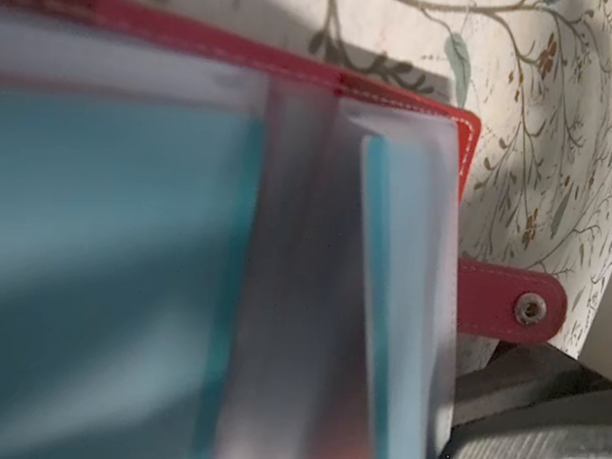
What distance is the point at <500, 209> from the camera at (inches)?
8.5in
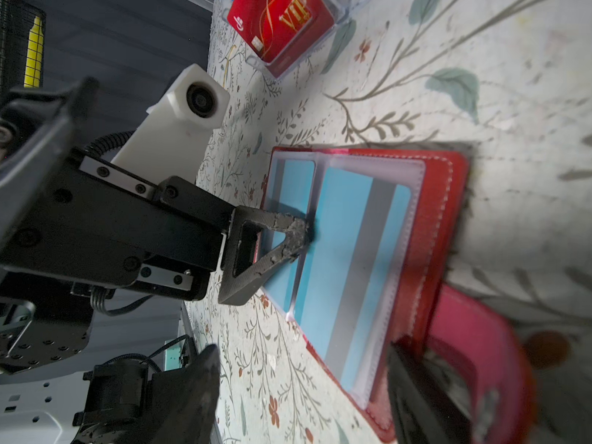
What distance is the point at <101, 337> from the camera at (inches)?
24.9in
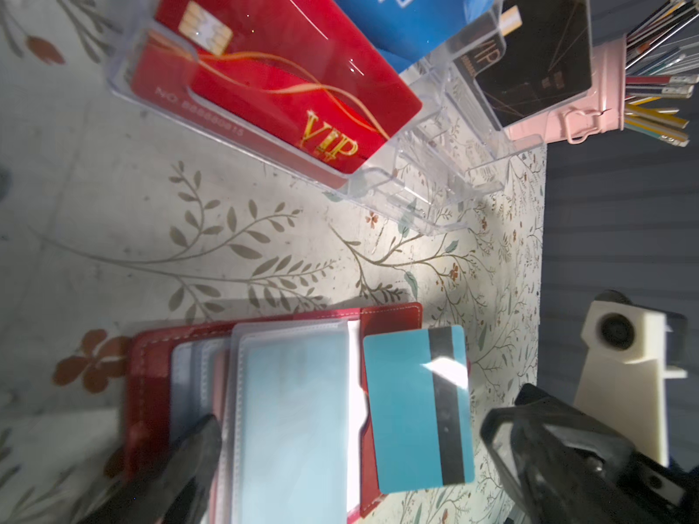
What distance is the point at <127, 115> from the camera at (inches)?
3.6in
